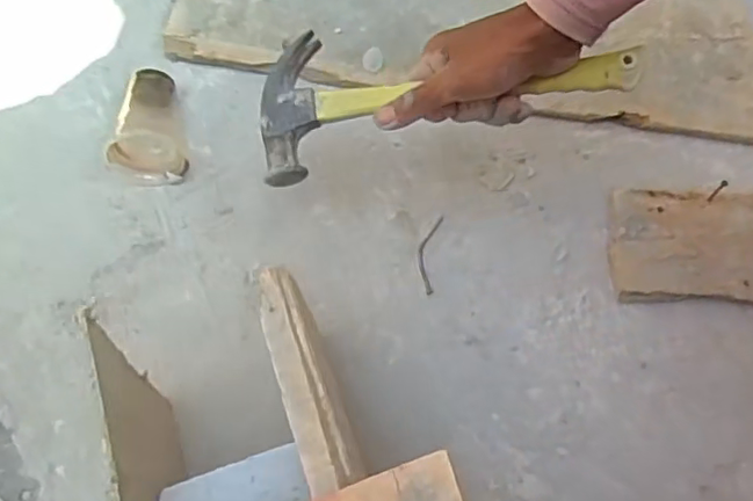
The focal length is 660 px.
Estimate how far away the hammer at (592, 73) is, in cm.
48.9
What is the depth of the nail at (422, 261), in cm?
59.2
